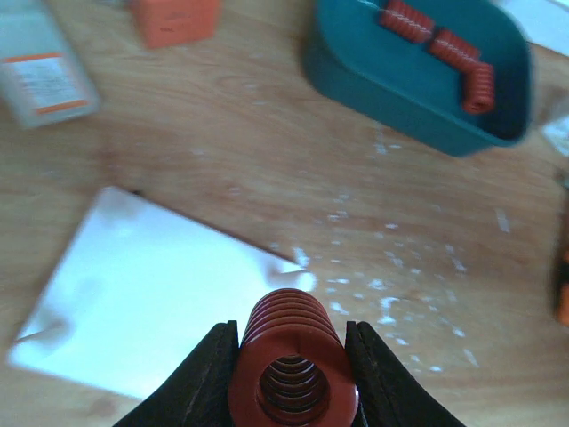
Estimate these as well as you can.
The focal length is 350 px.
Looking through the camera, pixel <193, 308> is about 0.24 metres away.
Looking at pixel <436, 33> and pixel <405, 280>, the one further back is pixel <436, 33>.
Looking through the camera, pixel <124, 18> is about 0.28 metres away.
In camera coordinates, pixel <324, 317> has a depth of 0.10 metres.
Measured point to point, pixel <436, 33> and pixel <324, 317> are 0.40 metres apart.
